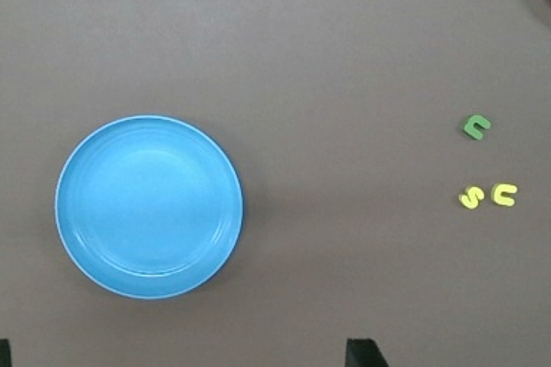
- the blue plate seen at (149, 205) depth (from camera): 617 mm
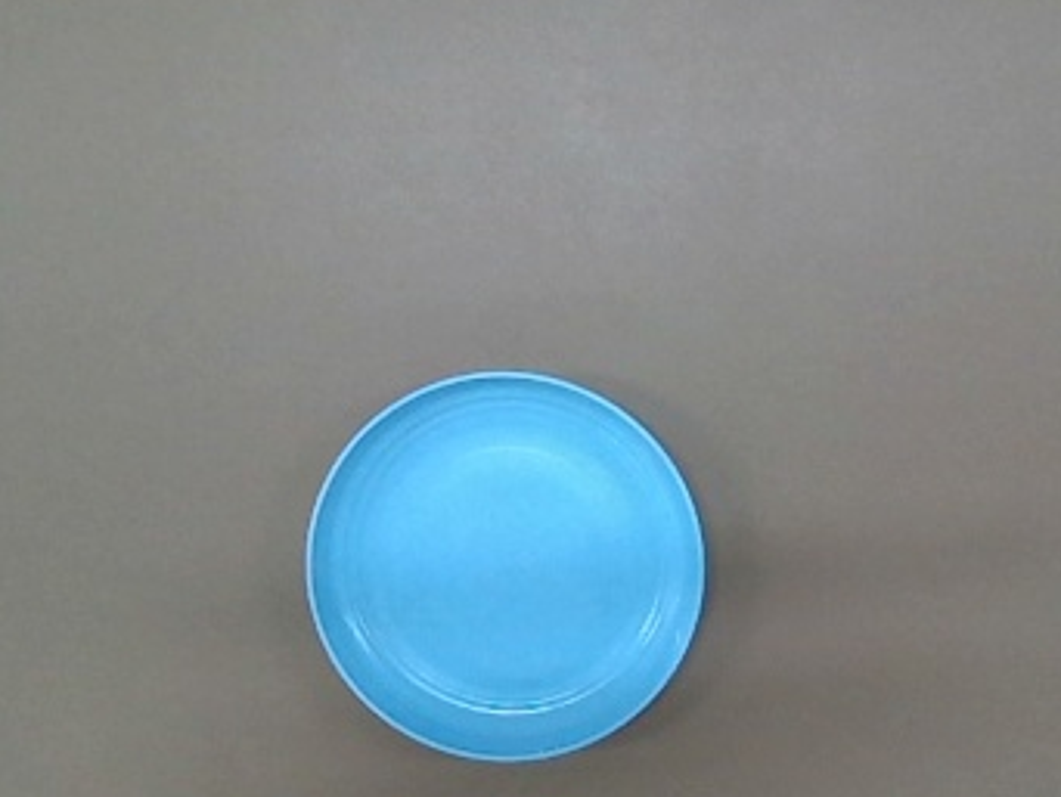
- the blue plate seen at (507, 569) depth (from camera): 618 mm
